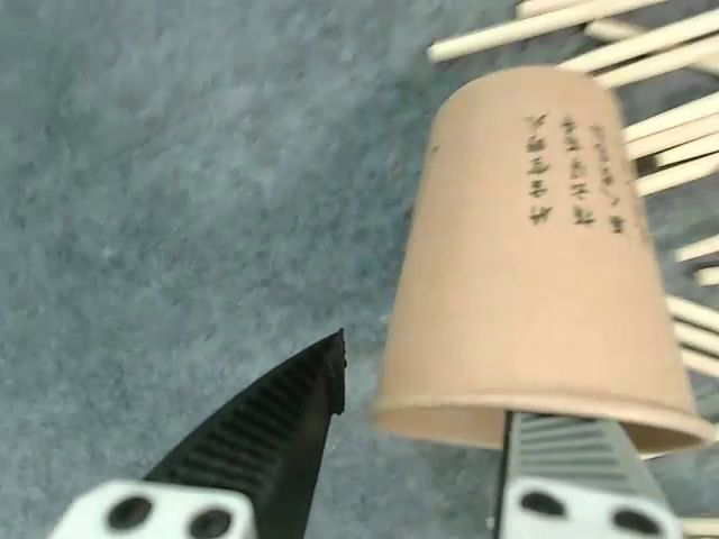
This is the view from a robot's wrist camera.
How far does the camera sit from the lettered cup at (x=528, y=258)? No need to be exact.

11 centimeters

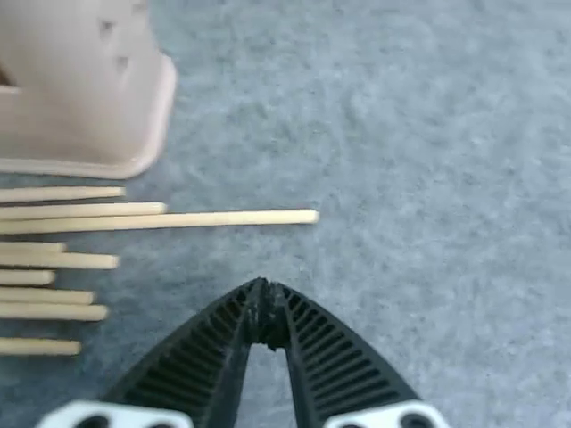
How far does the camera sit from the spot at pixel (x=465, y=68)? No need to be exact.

21 centimeters

